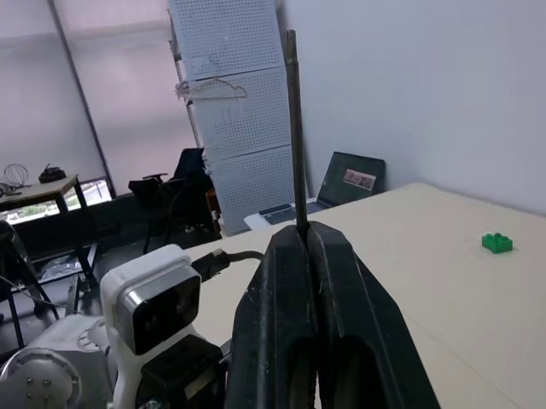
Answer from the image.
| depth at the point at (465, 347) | 365 mm |
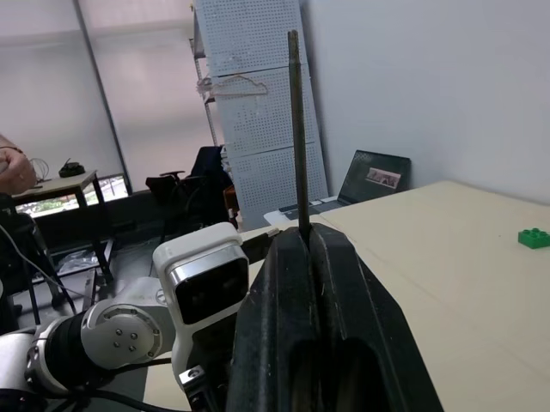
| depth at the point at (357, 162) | 1304 mm |
